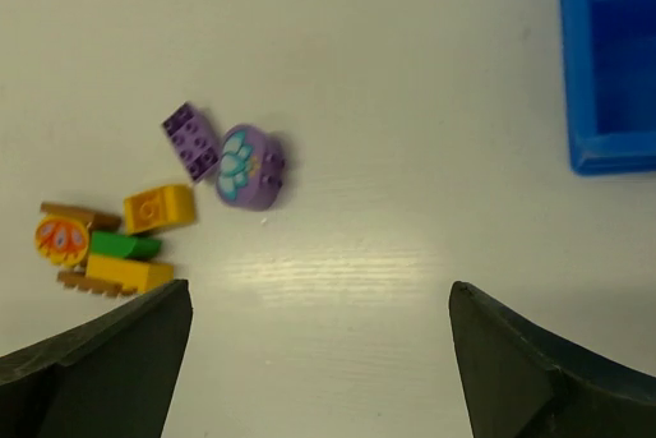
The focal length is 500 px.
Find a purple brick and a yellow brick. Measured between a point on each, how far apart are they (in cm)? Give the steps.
Purple brick: at (189, 130), depth ≈ 40.1 cm
Yellow brick: at (166, 206), depth ≈ 40.7 cm
Difference across the image ≈ 6.3 cm
Depth difference = 40.7 - 40.1 = 0.6 cm
Distance = sqrt(difference across the image^2 + depth difference^2) = sqrt(6.3^2 + 0.6^2) = 6.3 cm
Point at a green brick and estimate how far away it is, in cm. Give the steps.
Location: (110, 244)
Edges: (91, 242), (158, 251)
Apparent size = sqrt((158 - 91)^2 + (251 - 242)^2) = 68 px
Actual size ≈ 5.6 cm
Depth = focal length * actual size / apparent size = 500 * 5.6 / 68 = 41.2 cm
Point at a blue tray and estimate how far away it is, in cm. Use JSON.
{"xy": [651, 1], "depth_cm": 27.2}
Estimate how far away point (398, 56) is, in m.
0.37
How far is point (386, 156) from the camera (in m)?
0.37
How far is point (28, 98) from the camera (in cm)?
49.9
